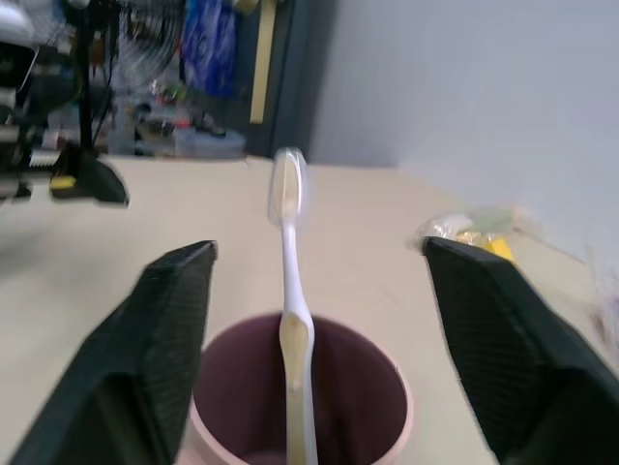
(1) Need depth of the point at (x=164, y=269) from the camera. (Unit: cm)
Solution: 7.5cm
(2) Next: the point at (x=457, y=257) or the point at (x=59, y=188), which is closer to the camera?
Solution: the point at (x=457, y=257)
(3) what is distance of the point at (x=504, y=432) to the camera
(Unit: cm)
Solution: 6.6cm
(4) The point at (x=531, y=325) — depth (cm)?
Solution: 6.1cm
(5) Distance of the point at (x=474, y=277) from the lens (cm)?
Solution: 7.4cm
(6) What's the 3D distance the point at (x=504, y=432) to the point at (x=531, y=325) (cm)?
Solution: 2.1cm
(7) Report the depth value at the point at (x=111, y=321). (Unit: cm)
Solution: 6.4cm
